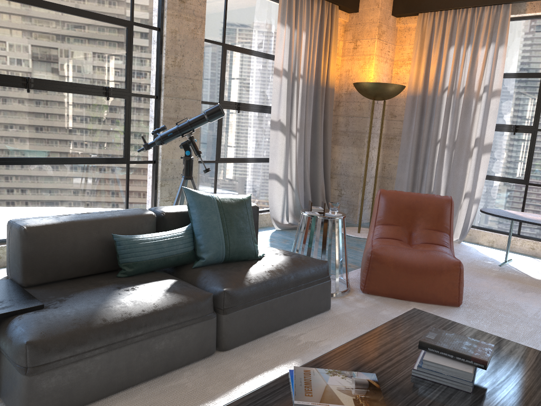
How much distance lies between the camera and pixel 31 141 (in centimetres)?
375

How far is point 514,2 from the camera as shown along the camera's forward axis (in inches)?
205

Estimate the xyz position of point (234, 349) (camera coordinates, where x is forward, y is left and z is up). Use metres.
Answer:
(2.63, 0.20, -0.82)

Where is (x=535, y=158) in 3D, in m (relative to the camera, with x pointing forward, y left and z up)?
(5.40, -3.06, 0.51)

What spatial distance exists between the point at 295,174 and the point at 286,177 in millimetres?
111

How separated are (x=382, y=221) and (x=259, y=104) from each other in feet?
7.26

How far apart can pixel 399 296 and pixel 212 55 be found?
10.0 ft

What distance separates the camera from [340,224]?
3.82m

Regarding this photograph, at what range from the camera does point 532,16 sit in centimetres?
530

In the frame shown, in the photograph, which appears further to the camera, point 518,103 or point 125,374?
point 518,103

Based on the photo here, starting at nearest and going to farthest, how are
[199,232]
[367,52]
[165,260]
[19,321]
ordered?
[19,321]
[165,260]
[199,232]
[367,52]

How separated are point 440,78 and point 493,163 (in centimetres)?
122

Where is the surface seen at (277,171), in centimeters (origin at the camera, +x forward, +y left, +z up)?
(565, -9, 39)

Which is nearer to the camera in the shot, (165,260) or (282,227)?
(165,260)

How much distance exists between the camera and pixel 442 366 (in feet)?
5.98

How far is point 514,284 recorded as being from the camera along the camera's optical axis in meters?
4.21

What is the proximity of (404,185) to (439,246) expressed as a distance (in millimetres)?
2407

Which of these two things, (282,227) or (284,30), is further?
(282,227)

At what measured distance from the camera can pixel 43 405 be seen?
1.88 meters

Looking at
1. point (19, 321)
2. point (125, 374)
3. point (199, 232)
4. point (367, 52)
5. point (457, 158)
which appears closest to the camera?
point (19, 321)

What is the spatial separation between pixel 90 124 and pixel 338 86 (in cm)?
359

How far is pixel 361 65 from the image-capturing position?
6.21 metres

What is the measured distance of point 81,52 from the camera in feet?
12.9
